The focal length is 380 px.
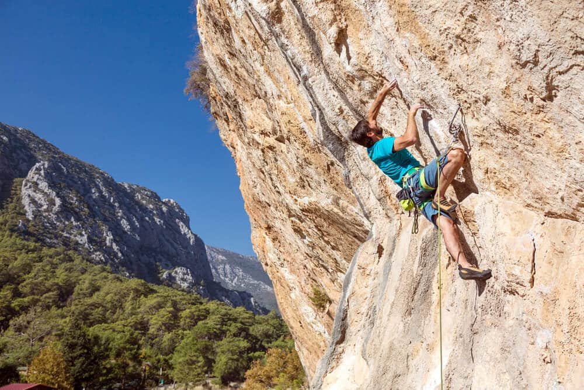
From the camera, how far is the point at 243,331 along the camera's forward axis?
158 ft

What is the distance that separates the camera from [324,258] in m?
9.08

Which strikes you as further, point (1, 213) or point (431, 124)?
point (1, 213)

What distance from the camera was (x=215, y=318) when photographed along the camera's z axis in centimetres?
4716

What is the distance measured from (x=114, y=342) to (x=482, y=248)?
39580 mm

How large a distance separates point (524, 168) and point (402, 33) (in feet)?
5.42

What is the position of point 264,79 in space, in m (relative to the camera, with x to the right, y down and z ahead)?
(-0.51, -2.11, 6.86)

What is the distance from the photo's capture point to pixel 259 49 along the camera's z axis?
6281mm

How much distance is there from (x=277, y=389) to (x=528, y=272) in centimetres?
2903

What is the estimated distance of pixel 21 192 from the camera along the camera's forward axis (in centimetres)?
7856

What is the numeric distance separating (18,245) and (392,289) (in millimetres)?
71779

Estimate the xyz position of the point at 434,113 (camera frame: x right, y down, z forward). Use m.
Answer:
(1.44, -0.82, 3.80)

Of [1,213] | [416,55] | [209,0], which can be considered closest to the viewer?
[416,55]

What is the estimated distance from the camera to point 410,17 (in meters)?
3.46

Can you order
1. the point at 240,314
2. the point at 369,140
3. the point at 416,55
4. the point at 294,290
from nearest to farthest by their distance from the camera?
the point at 416,55 < the point at 369,140 < the point at 294,290 < the point at 240,314

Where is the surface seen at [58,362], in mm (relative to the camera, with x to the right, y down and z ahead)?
(-17331, 12419, 27875)

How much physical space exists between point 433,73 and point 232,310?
2097 inches

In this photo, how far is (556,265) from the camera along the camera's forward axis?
2881 millimetres

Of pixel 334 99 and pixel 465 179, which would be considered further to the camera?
pixel 334 99

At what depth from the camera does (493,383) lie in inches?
129

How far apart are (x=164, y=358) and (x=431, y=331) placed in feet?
137

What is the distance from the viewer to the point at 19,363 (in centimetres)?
3030
